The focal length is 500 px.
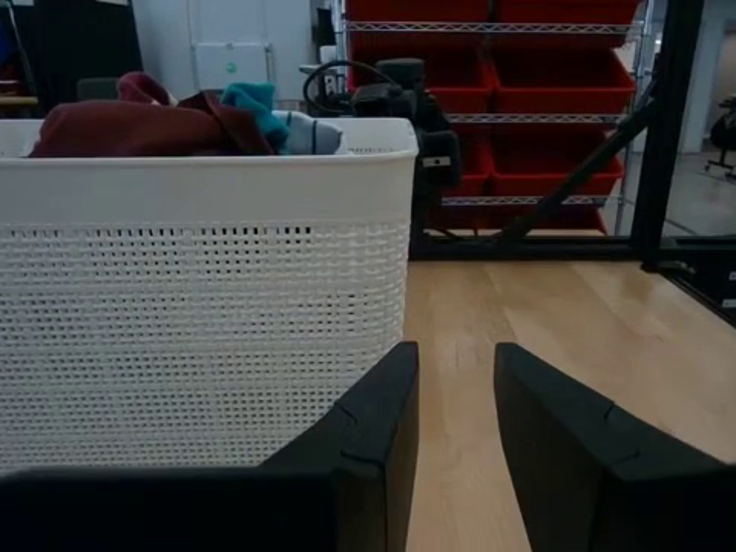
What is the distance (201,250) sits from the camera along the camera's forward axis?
190 millimetres

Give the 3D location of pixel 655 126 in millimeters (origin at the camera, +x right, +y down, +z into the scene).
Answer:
(411, -214, 670)

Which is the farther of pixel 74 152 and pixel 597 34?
pixel 597 34

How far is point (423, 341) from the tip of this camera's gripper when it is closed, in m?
0.407

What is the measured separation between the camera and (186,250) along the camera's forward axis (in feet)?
0.624

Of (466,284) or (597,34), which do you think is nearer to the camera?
(466,284)

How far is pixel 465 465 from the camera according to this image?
1.095 feet

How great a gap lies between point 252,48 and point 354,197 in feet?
14.338

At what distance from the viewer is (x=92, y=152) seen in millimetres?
221

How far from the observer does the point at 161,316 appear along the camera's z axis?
202mm

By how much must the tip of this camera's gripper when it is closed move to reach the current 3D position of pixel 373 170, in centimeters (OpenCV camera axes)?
(-1.9, -5.7, 6.9)

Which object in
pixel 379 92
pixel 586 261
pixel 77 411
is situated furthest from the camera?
pixel 586 261

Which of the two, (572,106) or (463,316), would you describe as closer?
(463,316)

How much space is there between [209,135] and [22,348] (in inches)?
4.60

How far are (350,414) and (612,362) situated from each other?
1.497 feet

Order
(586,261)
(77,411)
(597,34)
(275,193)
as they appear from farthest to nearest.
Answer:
(597,34)
(586,261)
(77,411)
(275,193)

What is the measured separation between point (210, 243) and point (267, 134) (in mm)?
108

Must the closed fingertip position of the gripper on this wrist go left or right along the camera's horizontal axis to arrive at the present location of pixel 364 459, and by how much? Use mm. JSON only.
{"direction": "left", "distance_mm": 22}

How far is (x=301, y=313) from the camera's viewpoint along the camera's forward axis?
0.655 ft

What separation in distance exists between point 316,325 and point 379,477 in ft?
0.485

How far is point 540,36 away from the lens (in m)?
1.958

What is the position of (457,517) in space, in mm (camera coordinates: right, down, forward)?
(54, 145, 291)

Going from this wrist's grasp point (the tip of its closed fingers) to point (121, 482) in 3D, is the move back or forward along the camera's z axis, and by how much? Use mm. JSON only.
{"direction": "back", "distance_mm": 71}

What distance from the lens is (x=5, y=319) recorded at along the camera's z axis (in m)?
0.203

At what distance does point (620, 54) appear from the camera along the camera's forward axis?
82.11 inches

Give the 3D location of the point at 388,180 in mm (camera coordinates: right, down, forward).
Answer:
(8, -35, 180)

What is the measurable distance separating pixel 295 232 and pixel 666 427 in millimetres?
338
